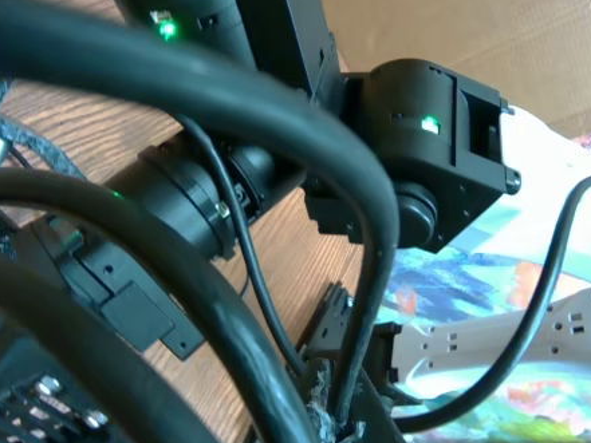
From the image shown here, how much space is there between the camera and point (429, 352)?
39.2cm

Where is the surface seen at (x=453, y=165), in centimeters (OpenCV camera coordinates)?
(6.4, -2.3, 17.1)

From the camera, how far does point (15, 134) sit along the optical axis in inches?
6.00

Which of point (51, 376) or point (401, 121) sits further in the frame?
point (401, 121)

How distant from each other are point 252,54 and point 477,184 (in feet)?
0.343

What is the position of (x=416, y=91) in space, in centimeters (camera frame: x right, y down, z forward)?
(5.3, -5.7, 18.9)

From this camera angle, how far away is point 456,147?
175 millimetres

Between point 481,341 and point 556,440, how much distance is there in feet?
3.985

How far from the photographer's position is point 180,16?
0.160m

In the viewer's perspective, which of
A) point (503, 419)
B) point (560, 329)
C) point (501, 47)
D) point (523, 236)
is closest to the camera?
point (523, 236)

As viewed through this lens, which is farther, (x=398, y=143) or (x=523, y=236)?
(x=523, y=236)

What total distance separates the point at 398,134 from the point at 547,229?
0.093 meters

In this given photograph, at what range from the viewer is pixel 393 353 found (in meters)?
0.421

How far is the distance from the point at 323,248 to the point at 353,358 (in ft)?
1.867

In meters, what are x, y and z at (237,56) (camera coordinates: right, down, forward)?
(-0.022, -0.064, 0.172)

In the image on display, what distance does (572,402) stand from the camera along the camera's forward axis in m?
1.128

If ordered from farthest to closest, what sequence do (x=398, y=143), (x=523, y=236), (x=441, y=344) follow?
(x=441, y=344)
(x=523, y=236)
(x=398, y=143)

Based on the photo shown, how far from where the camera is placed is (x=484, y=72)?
75.7cm

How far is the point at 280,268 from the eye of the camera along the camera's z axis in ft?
1.874

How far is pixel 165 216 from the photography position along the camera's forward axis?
18.8 cm

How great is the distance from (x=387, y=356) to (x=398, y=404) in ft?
0.152

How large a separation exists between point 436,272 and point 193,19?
1.015 metres
